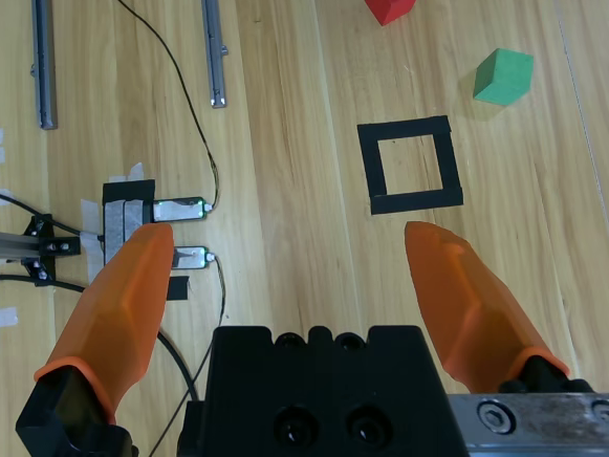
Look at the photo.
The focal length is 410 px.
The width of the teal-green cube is 5.6 centimetres.
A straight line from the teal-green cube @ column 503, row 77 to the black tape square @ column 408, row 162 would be 12.8 centimetres long.
